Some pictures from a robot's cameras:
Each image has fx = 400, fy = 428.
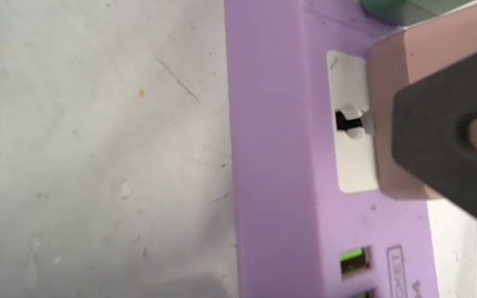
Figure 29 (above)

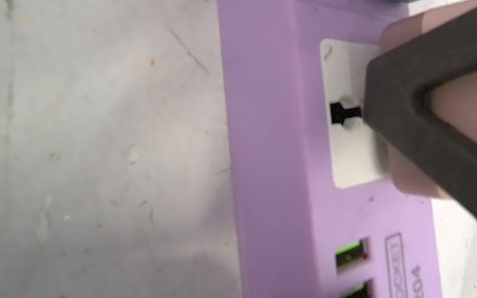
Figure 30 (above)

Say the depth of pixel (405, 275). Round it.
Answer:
about 10 cm
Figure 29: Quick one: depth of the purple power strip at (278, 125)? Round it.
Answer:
about 10 cm
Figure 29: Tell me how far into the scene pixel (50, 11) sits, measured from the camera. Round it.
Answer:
about 9 cm
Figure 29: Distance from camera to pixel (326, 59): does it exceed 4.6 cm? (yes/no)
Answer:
yes
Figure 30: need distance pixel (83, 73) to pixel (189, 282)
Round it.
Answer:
about 5 cm
